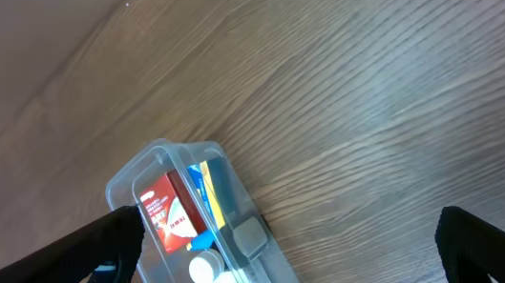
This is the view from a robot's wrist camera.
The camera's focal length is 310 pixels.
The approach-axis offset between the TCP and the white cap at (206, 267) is 0.141 metres.
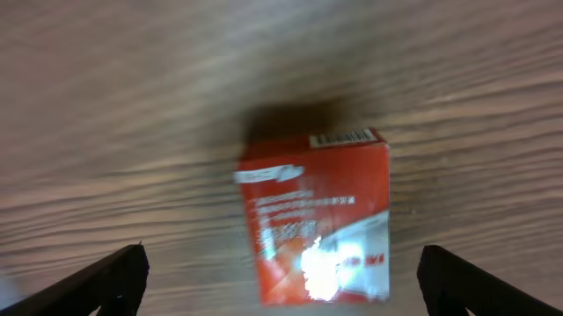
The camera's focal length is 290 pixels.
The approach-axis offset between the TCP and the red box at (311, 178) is 0.042 metres.
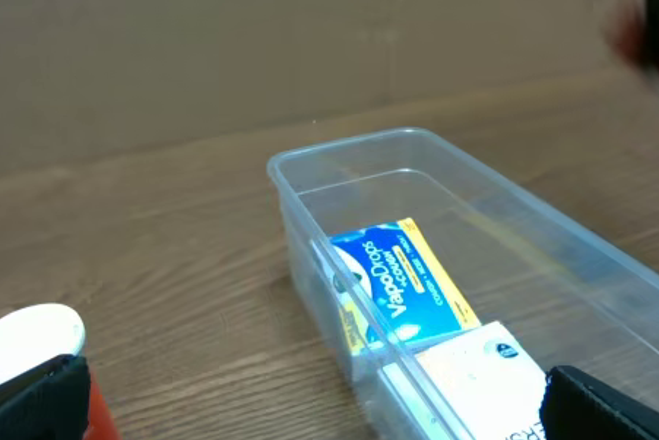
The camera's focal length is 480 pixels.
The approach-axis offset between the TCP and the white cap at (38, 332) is 0.051 metres.
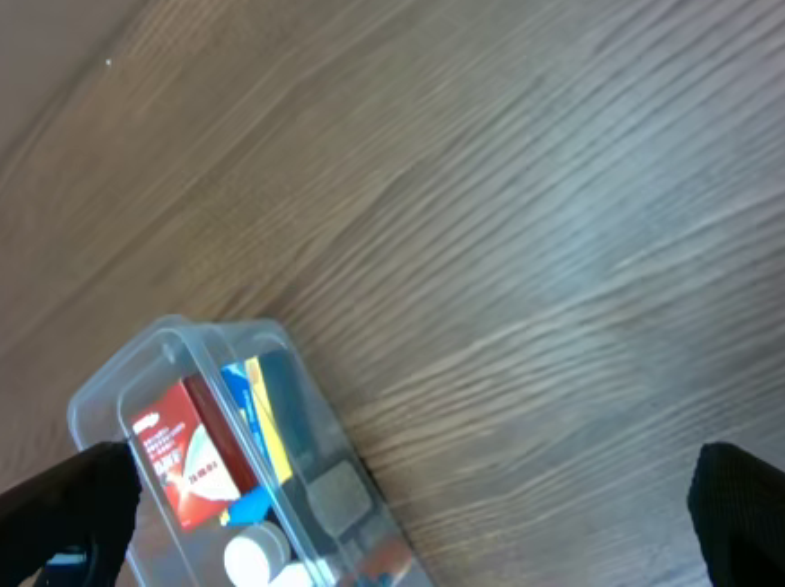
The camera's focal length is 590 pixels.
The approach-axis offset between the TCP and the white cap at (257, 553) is 0.149 metres.
